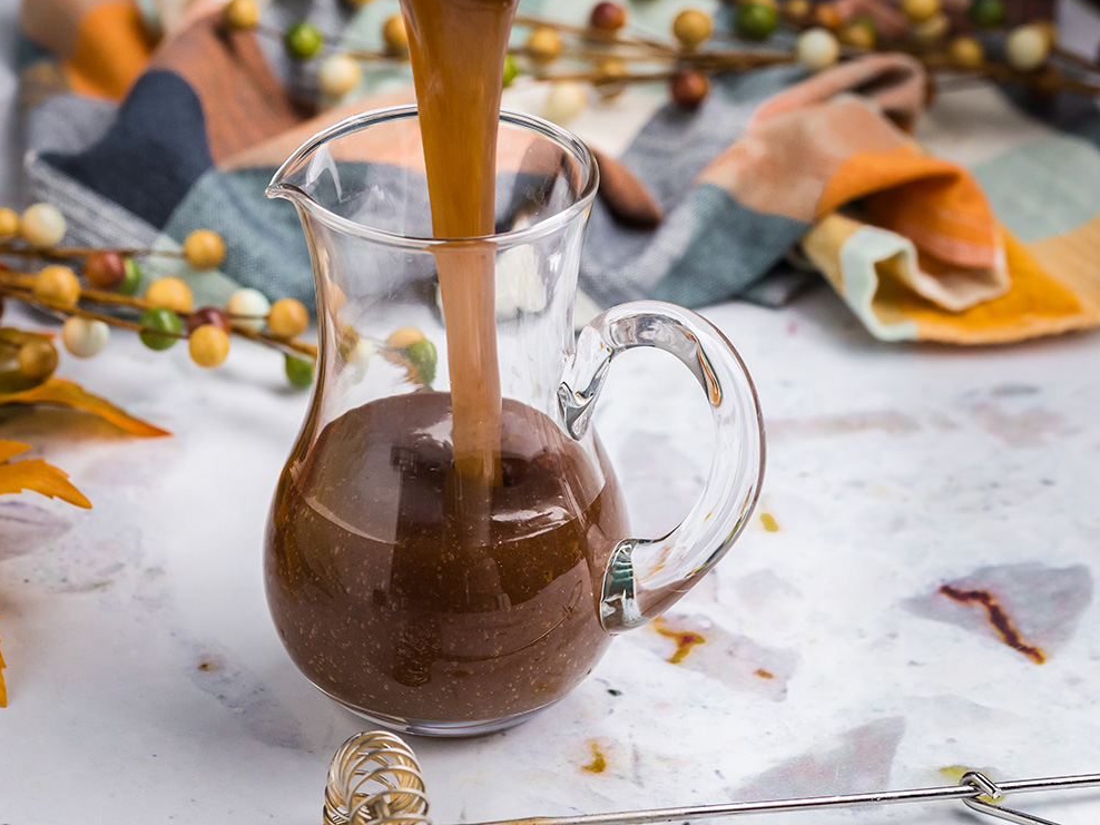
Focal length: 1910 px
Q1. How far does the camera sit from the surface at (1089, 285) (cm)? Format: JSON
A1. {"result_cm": 57.3}

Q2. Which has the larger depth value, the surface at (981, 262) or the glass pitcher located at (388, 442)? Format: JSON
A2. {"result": "surface at (981, 262)"}

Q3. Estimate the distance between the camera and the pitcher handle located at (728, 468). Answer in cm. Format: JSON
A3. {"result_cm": 39.5}

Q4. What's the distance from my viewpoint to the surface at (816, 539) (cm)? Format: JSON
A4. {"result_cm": 48.1}

